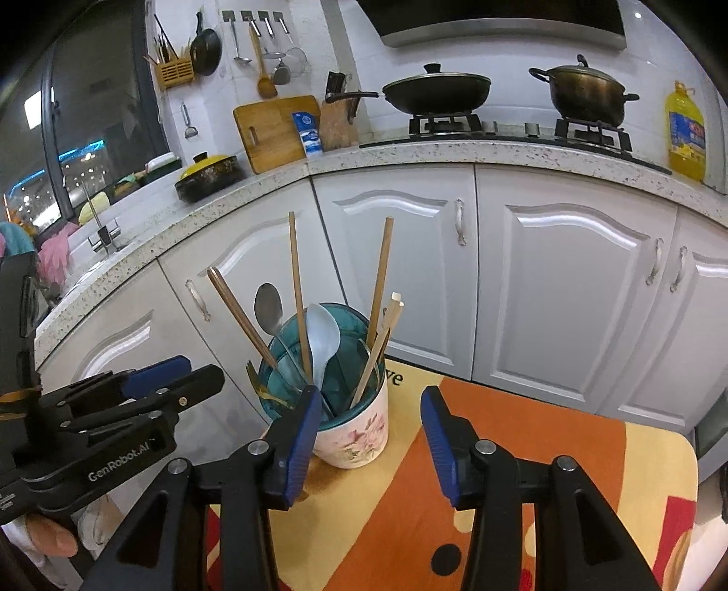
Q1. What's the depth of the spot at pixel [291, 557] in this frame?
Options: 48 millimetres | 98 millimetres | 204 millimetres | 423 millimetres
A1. 204 millimetres

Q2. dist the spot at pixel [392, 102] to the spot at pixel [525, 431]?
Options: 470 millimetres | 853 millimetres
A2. 853 millimetres

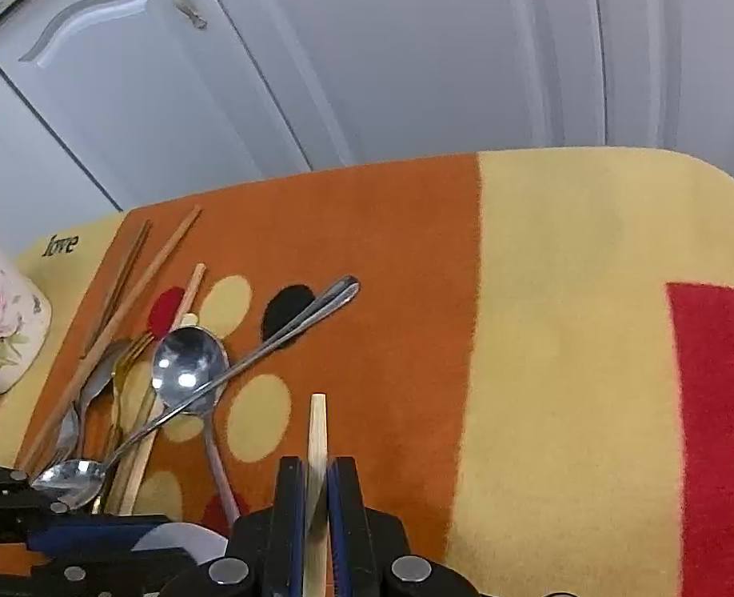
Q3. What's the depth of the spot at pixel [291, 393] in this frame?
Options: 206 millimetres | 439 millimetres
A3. 206 millimetres

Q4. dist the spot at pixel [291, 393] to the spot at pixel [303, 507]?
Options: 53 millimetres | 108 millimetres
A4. 108 millimetres

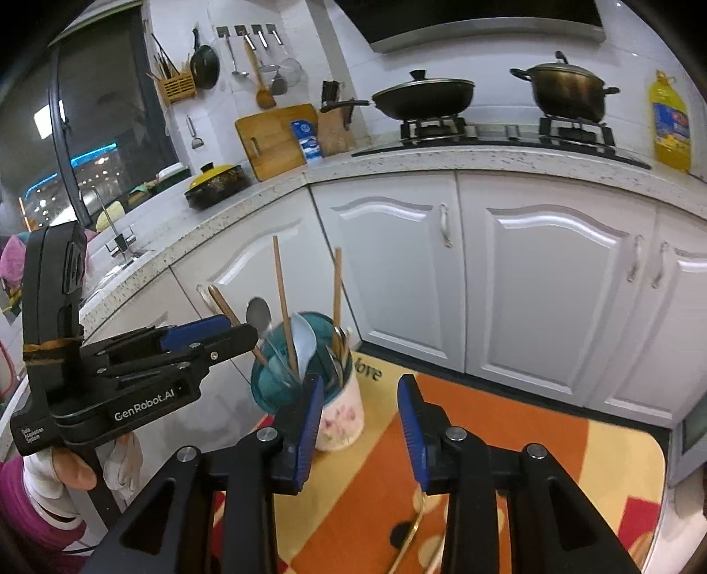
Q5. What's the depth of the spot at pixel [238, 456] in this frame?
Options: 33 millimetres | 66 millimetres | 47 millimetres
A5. 66 millimetres

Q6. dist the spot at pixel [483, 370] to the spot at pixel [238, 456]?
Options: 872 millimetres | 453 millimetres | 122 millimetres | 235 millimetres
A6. 872 millimetres

